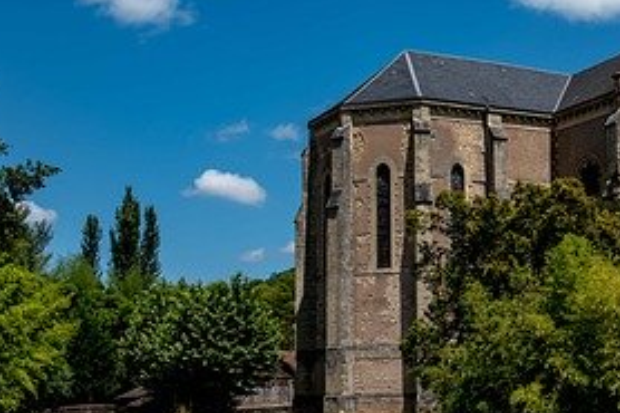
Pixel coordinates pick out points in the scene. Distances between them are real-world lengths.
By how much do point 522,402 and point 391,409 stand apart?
16207 millimetres

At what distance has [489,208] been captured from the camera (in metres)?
37.9

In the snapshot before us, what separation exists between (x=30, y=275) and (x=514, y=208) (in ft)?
61.0

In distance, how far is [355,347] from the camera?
1889 inches

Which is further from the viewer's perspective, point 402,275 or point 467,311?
point 402,275

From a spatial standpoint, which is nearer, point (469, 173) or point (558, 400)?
point (558, 400)

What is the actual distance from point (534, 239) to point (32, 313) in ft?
60.9

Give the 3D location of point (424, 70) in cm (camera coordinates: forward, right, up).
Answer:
(5292, 567, 669)

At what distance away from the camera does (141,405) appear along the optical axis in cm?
5983

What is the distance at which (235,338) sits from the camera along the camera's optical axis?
5547 centimetres

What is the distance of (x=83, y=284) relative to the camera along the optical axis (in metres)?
79.2

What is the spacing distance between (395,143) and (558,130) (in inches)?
335

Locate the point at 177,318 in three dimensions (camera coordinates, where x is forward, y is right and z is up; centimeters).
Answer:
(5609, -669, -570)

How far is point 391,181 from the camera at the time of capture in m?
50.1

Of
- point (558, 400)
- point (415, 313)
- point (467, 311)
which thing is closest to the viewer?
point (558, 400)

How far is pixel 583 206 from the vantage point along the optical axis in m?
36.1

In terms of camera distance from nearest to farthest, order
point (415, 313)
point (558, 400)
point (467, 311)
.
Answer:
point (558, 400)
point (467, 311)
point (415, 313)

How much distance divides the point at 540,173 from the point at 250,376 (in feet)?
59.6

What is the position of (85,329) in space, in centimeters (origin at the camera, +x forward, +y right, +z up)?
(7505, -1502, -832)

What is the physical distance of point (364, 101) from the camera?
5079 cm

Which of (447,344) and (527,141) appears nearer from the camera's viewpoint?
(447,344)

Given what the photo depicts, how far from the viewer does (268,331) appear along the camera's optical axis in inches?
2209

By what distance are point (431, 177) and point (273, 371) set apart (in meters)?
15.6
